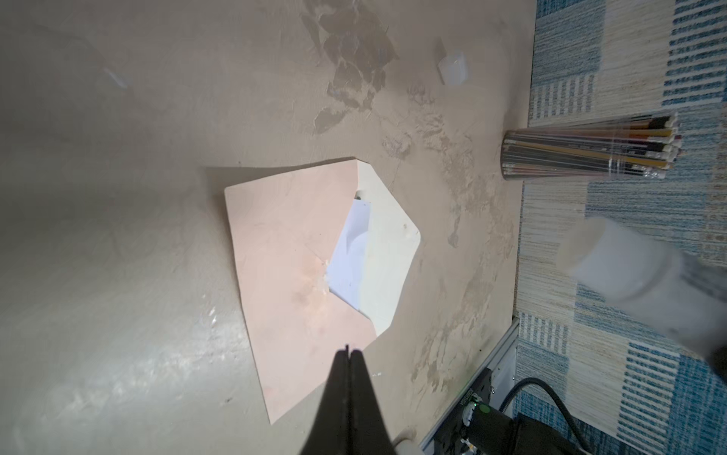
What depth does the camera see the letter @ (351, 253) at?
roughly 21.6 centimeters
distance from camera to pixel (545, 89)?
roughly 55.6 centimeters
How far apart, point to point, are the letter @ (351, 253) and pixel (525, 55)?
roughly 53.3 centimeters
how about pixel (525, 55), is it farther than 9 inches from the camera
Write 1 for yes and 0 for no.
1
